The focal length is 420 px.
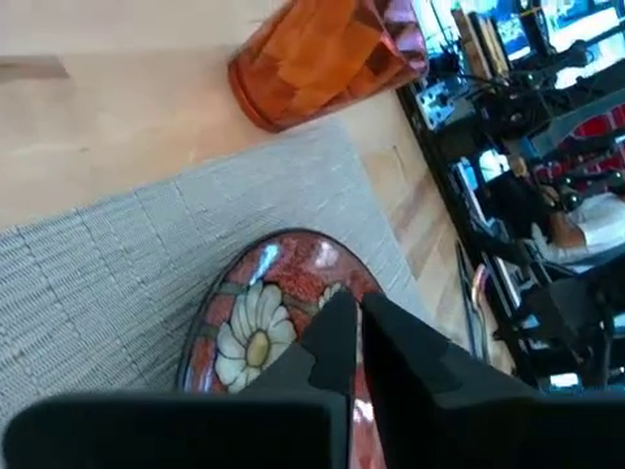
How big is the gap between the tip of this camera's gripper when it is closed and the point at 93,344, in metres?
0.123

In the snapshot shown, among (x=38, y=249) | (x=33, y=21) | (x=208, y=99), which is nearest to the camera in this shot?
(x=38, y=249)

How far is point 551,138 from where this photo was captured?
0.518 meters

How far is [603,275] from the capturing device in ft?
1.441

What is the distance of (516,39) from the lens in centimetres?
286.9

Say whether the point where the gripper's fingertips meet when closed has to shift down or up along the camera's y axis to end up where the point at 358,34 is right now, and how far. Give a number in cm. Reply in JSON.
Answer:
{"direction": "up", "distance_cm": 13.4}

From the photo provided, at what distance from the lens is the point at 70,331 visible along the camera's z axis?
16.7cm

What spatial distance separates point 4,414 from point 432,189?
1.716 ft

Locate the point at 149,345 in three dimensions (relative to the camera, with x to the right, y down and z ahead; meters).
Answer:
(-0.073, 0.050, 0.191)

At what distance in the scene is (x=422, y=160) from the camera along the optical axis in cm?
57.5

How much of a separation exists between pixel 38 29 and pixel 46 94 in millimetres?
34

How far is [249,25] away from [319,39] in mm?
113

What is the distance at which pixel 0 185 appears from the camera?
164mm

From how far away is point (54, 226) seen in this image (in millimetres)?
175

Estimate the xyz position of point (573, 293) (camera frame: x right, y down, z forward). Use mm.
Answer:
(280, 64, 440)

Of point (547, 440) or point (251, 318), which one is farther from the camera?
point (251, 318)

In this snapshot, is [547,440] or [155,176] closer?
[547,440]

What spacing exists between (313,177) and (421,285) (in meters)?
0.185

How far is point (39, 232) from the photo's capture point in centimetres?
17.0

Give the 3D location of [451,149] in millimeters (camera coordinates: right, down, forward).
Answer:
(191, -117, 575)

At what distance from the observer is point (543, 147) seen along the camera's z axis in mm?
528

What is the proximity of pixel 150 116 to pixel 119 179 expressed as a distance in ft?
0.149

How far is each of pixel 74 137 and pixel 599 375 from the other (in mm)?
503

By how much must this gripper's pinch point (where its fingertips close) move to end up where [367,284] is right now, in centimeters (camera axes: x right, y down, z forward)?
(3.0, 1.9, 22.0)

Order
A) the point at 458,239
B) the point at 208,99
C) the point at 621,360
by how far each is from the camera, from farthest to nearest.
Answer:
the point at 458,239
the point at 621,360
the point at 208,99

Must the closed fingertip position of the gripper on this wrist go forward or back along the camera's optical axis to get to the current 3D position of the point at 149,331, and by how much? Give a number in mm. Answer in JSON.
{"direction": "forward", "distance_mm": 84}

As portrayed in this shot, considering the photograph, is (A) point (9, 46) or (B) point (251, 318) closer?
(A) point (9, 46)
